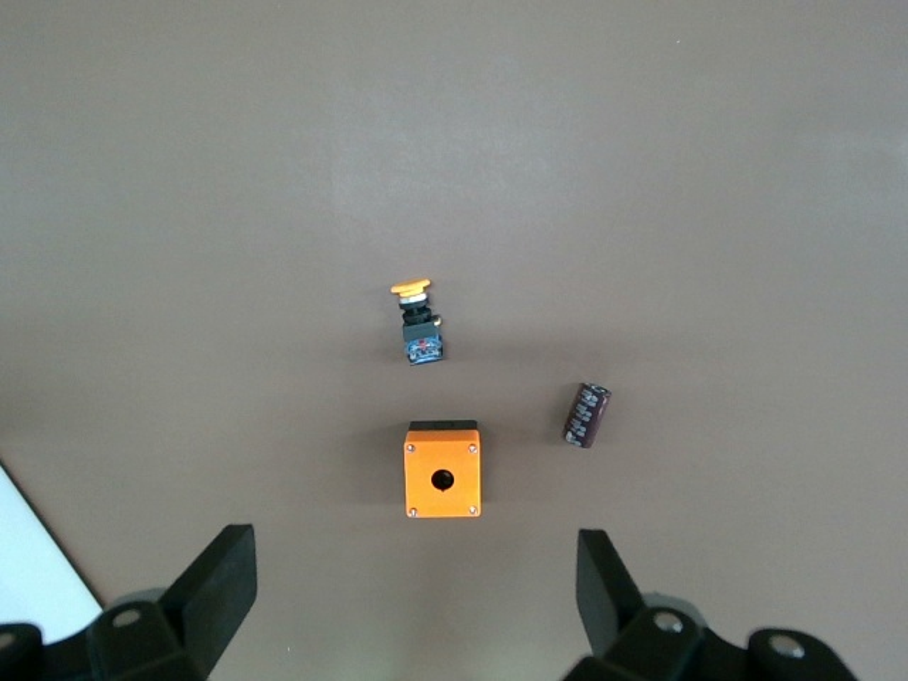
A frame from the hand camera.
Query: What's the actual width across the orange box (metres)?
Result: 0.072 m
